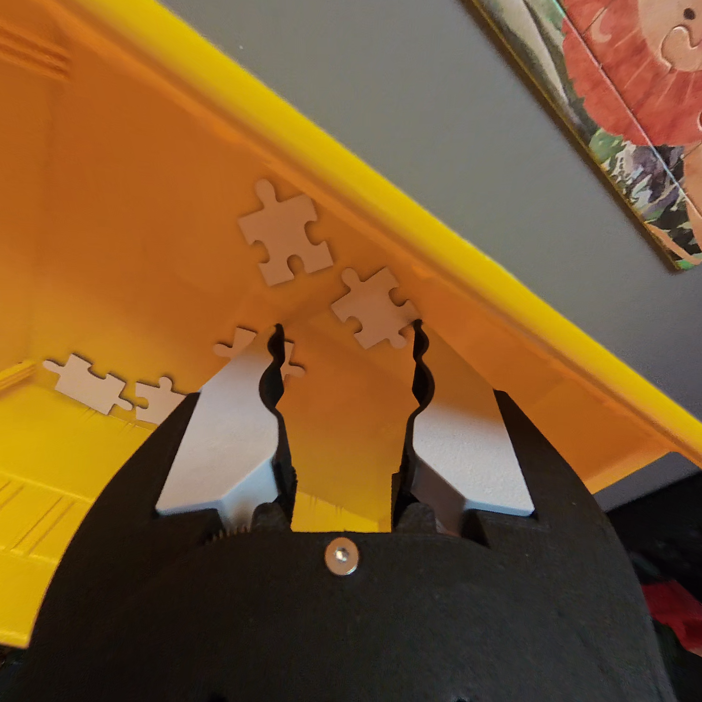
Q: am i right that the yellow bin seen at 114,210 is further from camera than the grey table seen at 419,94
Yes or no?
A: Yes.
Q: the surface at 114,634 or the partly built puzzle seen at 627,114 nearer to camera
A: surface at 114,634
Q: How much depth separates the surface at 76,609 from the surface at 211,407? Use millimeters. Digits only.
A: 38
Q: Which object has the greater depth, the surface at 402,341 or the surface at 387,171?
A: surface at 402,341
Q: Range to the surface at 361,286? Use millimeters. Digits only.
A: 142
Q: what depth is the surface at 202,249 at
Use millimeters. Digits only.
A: 136
